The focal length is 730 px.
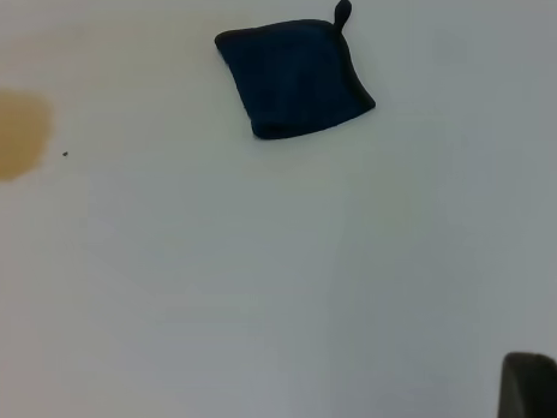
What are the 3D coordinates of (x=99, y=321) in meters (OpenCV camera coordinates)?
(-0.123, 0.078, 0.513)

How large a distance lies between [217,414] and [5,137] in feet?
0.953

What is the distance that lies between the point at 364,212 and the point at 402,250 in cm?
4.3

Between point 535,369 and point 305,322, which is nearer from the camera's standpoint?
point 535,369

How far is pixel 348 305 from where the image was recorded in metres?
0.509

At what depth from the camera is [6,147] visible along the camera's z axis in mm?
595

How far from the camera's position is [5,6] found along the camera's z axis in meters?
0.680

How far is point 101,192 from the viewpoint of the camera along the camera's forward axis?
0.568 m

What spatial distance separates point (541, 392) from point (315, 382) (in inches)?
15.19

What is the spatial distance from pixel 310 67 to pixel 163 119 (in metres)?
0.130

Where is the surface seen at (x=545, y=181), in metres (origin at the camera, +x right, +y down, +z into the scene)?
(0.205, -0.021, 0.555)

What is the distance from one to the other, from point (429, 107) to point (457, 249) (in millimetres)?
134

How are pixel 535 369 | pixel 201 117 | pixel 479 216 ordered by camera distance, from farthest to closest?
pixel 201 117 → pixel 479 216 → pixel 535 369

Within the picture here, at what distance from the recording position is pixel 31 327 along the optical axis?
513 millimetres

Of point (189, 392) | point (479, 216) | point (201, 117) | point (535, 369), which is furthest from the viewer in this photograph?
point (201, 117)

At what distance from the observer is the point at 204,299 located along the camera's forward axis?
517 mm

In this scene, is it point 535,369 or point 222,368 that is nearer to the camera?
point 535,369

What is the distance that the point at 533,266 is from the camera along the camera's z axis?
1.700 feet

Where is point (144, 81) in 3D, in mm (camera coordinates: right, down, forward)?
(-113, -109, 626)

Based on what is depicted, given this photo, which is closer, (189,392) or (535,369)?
(535,369)

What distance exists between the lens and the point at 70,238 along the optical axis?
1.799 ft

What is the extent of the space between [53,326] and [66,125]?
175 millimetres

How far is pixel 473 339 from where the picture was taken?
0.491 m
